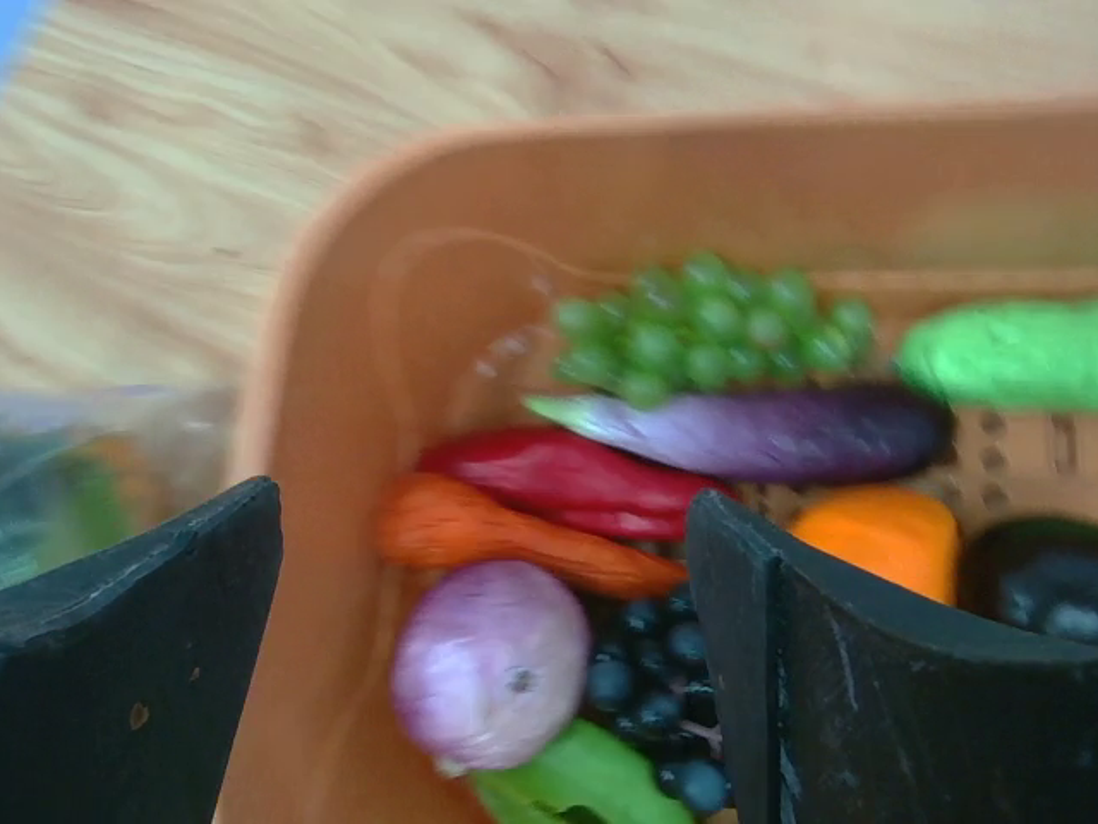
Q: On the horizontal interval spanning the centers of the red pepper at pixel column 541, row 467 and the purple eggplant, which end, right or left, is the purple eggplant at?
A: Right
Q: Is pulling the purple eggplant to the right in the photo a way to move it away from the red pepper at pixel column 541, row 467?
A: Yes
